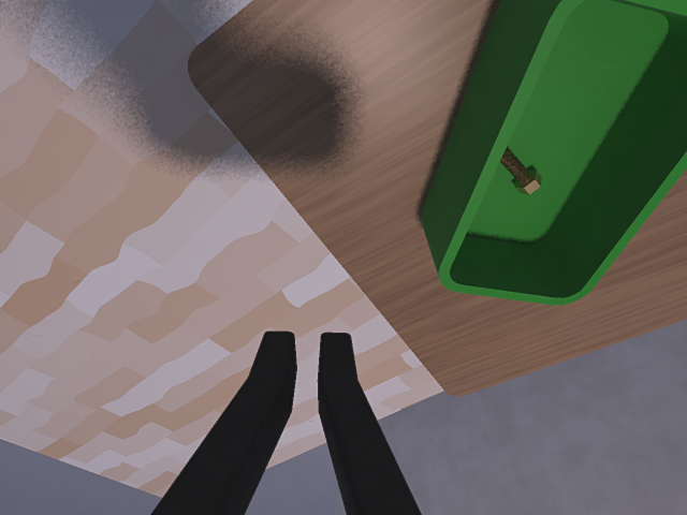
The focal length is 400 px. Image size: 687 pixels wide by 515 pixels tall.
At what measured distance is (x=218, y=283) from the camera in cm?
29.3

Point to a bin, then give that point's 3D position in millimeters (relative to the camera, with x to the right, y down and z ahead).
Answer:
(566, 133), at (125, -69, 225)

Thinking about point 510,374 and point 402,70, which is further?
point 510,374

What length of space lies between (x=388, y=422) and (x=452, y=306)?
57.5 cm

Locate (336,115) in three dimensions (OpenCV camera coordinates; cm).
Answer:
(-0.4, -7.7, 21.9)

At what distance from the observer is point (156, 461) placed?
456 millimetres

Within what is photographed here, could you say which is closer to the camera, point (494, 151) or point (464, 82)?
point (494, 151)

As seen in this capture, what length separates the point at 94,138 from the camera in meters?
0.225

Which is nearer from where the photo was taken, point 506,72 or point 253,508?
point 506,72

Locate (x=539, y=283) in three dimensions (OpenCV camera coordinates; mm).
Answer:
(117, 16, 240)

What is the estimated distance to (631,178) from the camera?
20.5cm

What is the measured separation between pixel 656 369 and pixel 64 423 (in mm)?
736

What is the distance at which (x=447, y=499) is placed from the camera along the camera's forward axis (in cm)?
64.1

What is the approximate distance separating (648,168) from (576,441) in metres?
0.520

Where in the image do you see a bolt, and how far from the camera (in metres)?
(521, 174), 0.229 metres

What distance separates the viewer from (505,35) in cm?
17.8

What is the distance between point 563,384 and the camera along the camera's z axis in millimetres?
635

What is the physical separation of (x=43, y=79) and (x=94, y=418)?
0.330 meters

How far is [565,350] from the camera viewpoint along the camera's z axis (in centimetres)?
34.8
